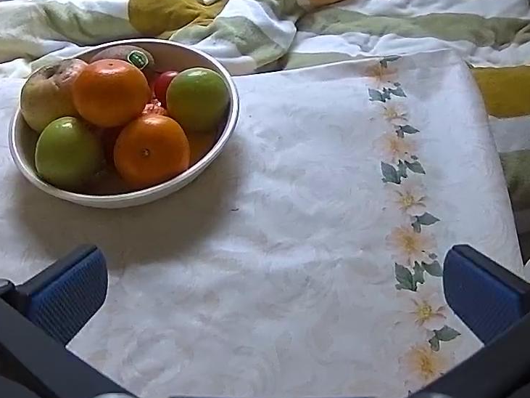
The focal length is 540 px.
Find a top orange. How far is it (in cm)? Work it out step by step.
Location: (109, 91)
Edge pixels: (73, 102), (147, 83)
Size in pixels = √((147 - 73)² + (102 - 83)²) = 76 px
Actual size ≈ 5.9 cm
Depth = focal length · actual size / size in pixels = 540 · 5.9 / 76 = 41.9 cm
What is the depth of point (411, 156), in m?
0.44
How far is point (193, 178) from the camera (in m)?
0.39
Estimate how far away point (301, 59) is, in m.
0.84
